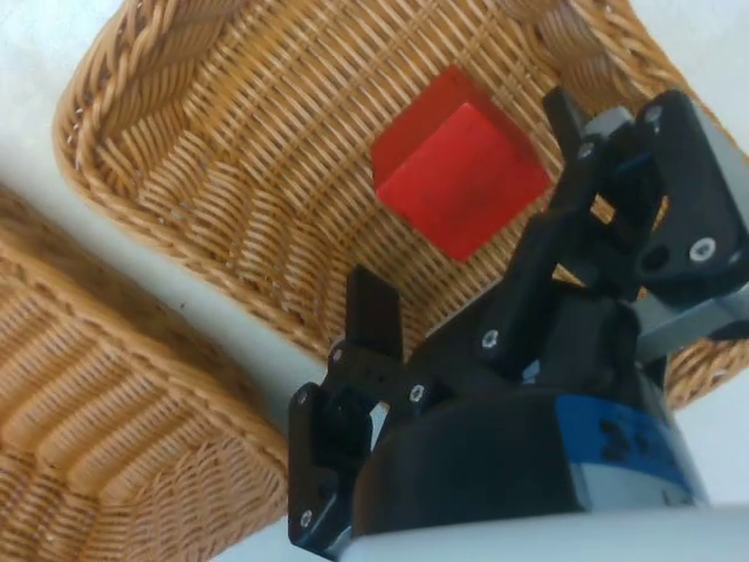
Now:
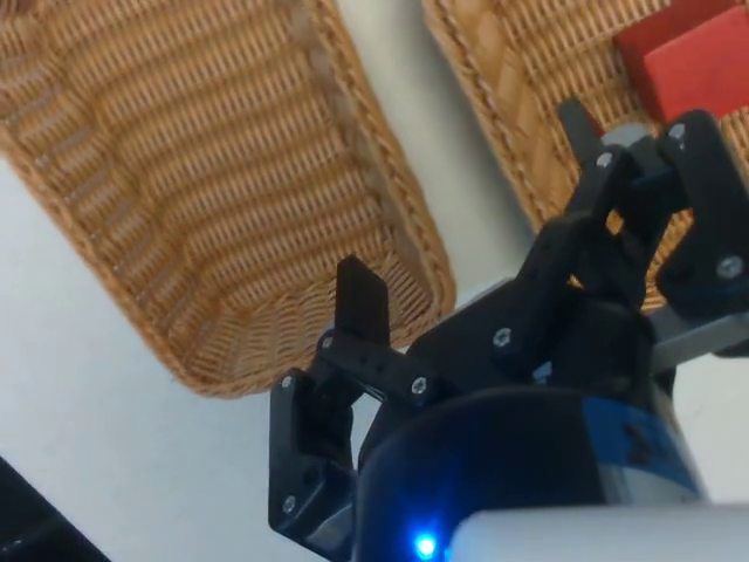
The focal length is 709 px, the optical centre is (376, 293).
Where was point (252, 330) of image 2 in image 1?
[137, 519]
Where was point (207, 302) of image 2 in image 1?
[81, 502]
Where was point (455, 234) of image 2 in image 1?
[309, 372]
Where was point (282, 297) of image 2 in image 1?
[158, 476]
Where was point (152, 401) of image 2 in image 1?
out of view
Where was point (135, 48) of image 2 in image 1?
out of view
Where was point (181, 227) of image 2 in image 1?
[25, 440]
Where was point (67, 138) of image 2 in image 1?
out of view
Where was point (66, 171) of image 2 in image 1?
out of view
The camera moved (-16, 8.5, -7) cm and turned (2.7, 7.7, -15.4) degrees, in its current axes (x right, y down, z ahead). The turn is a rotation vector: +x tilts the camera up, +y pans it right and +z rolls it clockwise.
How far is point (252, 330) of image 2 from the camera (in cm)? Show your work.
Match in image 1: (137, 519)
Lens distortion: small
Without the rotation = (137, 519) rotated by (-2.7, -7.7, 15.4) degrees = (-40, 481)
Parallax in x = -40 - 252 = -292 px
Pixels from centre = -40 - 376 = -416 px
Depth = (focal length * move right - pixels from centre * move ahead) / parallax = (709 * (-16) - (-416) * (-7)) / (-292) = (-11344 - 2912) / (-292) = -14256 / (-292) = 48.8 cm
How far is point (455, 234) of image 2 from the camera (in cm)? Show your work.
Match in image 1: (309, 372)
Lens distortion: small
Without the rotation = (309, 372) rotated by (-2.7, -7.7, 15.4) degrees = (188, 374)
Parallax in x = 188 - 455 = -267 px
Pixels from centre = 188 - 376 = -188 px
Depth = (focal length * move right - pixels from centre * move ahead) / parallax = (709 * (-16) - (-188) * (-7)) / (-267) = (-11344 - 1316) / (-267) = -12660 / (-267) = 47.4 cm
